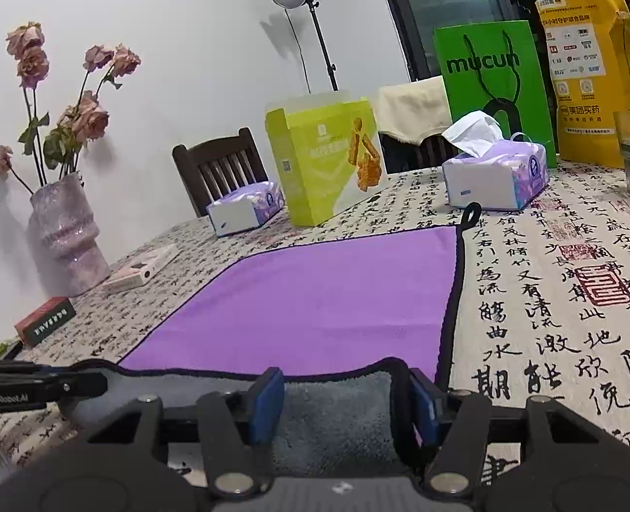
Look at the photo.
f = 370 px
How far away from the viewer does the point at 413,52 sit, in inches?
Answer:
71.2 inches.
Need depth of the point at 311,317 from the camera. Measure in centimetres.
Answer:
28.2 centimetres.
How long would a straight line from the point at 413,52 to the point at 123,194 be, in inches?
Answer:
67.5 inches.
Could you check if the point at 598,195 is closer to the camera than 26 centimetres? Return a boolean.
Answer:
False
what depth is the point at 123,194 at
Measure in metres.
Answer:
0.909 metres.
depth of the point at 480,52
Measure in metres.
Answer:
0.496 metres.
